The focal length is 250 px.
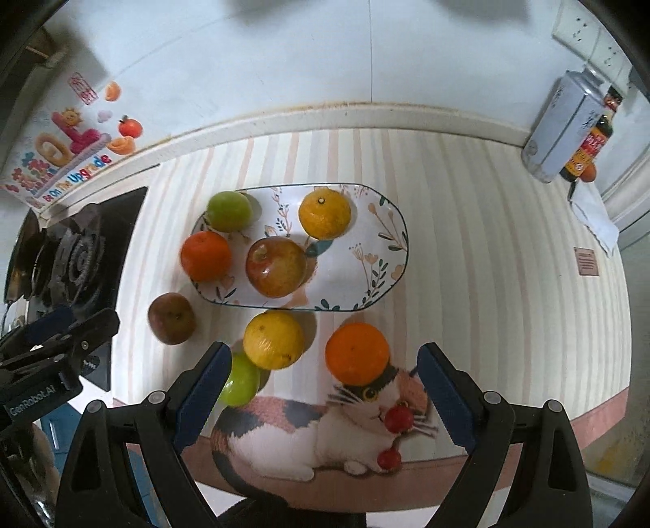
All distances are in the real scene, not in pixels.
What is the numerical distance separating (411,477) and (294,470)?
0.458 feet

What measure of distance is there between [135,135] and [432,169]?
54.8 cm

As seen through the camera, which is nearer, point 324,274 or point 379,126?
point 324,274

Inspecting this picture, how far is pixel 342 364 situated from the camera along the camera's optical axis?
8.74 inches

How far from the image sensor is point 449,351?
0.25 metres

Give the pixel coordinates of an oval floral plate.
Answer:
(358,268)

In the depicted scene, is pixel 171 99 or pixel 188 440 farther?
pixel 171 99

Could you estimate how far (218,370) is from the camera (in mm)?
95

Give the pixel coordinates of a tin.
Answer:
(557, 130)

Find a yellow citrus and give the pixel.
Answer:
(324,212)

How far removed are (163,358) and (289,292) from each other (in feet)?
0.71

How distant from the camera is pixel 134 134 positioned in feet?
1.09

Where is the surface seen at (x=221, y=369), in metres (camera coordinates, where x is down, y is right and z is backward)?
(0.041, -0.044, -0.097)

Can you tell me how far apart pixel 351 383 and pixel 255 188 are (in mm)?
265

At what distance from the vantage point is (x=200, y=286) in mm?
285

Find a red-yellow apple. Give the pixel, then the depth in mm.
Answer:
(276, 267), 239 mm

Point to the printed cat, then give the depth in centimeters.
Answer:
[325, 431], 24.4 centimeters

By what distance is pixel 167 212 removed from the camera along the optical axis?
0.36 meters

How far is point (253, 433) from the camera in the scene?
0.25 meters

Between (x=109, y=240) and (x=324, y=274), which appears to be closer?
(x=324, y=274)

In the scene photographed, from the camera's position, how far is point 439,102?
29.6cm

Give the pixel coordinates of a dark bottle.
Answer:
(589, 142)

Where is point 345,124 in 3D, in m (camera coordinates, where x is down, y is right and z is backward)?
(-0.248, 0.037, -0.355)
